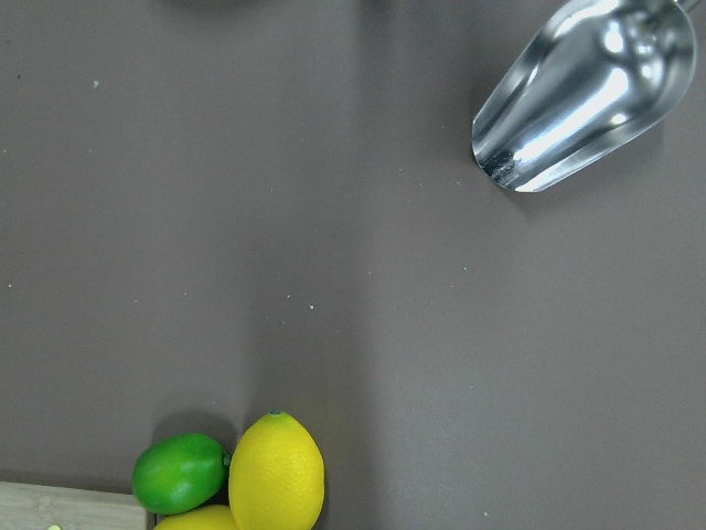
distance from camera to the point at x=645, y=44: 33 centimetres
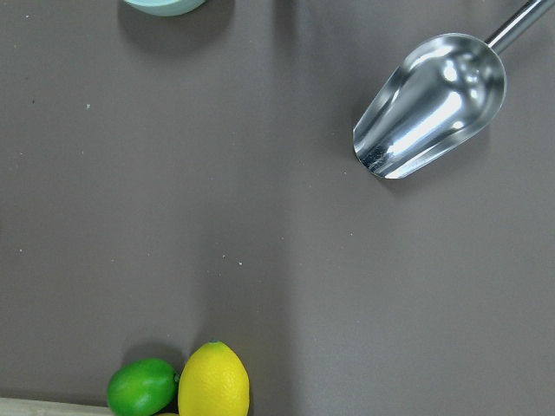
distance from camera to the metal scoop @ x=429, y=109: 38 centimetres
